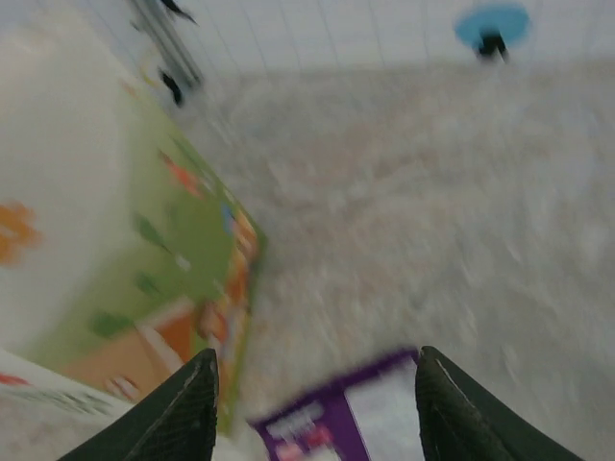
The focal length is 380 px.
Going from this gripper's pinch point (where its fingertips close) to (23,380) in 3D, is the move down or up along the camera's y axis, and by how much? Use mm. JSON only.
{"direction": "down", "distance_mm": 43}

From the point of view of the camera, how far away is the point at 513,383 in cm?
26.3

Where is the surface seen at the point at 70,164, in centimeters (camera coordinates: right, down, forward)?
(-11.9, -3.3, 18.4)

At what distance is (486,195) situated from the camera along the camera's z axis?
36.2 centimetres

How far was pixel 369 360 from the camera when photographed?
0.31 metres

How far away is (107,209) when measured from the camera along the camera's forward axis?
0.652ft

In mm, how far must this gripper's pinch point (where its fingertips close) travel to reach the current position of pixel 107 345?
154

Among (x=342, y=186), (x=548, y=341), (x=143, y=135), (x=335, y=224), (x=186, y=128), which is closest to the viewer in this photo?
(x=143, y=135)

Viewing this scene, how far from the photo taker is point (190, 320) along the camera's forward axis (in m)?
0.26

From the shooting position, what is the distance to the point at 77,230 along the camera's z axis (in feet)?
0.60

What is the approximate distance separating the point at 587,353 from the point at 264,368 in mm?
249

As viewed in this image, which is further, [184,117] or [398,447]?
[184,117]

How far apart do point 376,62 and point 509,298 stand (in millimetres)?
428

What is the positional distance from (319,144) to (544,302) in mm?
318

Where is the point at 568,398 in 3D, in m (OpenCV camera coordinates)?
(0.172, 0.111, 0.248)

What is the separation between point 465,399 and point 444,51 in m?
0.56

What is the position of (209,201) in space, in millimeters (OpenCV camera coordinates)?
(-82, -24, 307)

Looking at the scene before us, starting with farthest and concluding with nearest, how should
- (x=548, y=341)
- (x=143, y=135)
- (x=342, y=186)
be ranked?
(x=342, y=186)
(x=548, y=341)
(x=143, y=135)

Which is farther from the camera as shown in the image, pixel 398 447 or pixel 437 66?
pixel 437 66

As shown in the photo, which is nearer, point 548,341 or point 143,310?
point 143,310

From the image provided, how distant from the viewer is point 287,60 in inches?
25.91

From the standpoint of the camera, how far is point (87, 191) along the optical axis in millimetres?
189

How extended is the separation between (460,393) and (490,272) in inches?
10.93

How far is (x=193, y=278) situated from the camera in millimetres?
266

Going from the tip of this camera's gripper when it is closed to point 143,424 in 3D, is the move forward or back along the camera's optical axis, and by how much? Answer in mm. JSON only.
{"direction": "back", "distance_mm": 35}

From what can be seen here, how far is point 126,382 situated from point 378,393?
0.16m

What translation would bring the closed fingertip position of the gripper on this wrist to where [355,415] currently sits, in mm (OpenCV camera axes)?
(27, 89, 156)
